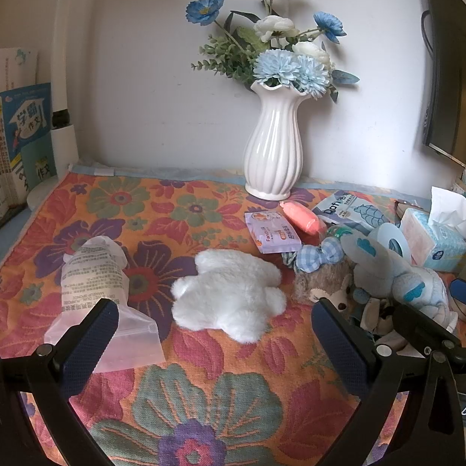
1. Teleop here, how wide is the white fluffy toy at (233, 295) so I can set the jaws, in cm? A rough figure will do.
8 cm.
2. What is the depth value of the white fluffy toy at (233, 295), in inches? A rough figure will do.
6 in.
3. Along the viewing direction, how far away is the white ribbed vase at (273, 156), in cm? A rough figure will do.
29 cm.
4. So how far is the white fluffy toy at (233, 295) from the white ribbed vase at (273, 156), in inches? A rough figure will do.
9 in.
